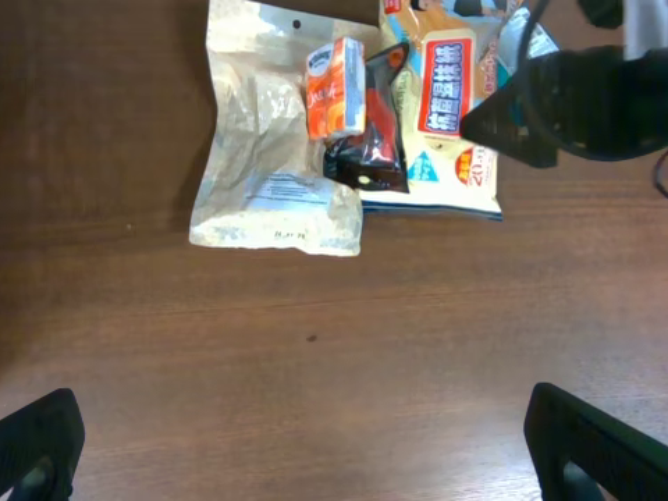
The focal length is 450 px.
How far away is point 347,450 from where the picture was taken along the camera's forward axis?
1.276ft

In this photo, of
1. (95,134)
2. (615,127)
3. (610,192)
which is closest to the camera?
(615,127)

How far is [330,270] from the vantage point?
1.349 feet

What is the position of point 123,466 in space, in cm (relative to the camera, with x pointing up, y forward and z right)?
(-17.9, 36.1, -17.4)

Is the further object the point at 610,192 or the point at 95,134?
the point at 610,192

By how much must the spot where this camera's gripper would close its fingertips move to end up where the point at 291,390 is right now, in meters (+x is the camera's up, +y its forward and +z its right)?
(-0.087, 0.295, -0.030)

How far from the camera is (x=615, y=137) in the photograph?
0.930 ft

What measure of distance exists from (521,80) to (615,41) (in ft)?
1.00

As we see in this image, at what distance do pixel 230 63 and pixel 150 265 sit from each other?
0.624 ft

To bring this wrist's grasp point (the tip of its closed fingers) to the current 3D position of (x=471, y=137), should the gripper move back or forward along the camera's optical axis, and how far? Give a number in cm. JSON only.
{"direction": "forward", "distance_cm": 24.8}

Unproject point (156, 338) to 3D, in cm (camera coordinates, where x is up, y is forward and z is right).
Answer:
(-7.6, 38.0, -15.3)

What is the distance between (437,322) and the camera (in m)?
0.42

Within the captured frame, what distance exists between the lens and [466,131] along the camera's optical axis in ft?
1.13

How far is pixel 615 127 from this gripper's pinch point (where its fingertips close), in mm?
280

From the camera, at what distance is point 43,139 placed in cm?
39.1

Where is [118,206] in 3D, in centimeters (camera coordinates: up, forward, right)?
(3.9, 39.2, -19.2)

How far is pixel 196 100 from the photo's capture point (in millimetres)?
418

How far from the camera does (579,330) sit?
43.7cm

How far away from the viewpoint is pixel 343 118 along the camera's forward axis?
0.37 metres

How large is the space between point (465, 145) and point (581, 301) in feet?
0.62

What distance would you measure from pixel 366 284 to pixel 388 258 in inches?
1.28

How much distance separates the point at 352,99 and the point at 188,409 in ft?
0.96

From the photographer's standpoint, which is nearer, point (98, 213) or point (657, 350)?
point (98, 213)

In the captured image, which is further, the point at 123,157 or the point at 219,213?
the point at 123,157

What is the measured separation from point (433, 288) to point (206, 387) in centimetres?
22.0

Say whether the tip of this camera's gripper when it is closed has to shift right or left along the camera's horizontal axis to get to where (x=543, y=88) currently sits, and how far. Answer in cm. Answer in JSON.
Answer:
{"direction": "right", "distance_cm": 13.1}

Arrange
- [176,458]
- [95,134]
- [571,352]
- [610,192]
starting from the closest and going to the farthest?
[176,458] < [95,134] < [571,352] < [610,192]
